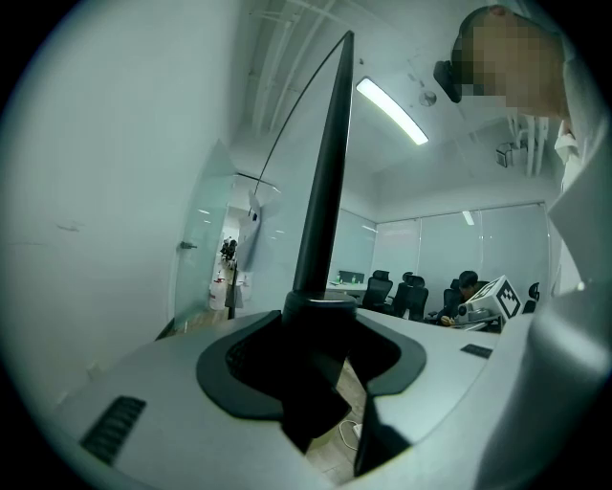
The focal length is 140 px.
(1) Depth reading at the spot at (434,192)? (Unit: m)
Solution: Relative to the camera, the spot at (434,192) sits at a depth of 2.05 meters.
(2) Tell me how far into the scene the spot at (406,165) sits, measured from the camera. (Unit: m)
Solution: The camera's distance to the spot at (406,165) comes out to 2.57 meters.
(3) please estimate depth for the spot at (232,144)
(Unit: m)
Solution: The camera's distance to the spot at (232,144) comes out to 2.07 meters.
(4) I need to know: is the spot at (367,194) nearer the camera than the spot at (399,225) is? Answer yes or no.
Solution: no
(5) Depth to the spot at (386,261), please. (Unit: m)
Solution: The distance from the camera to the spot at (386,261) is 2.73 meters.
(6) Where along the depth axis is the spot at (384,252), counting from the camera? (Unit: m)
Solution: The estimated depth of the spot at (384,252) from the camera is 2.83 meters.
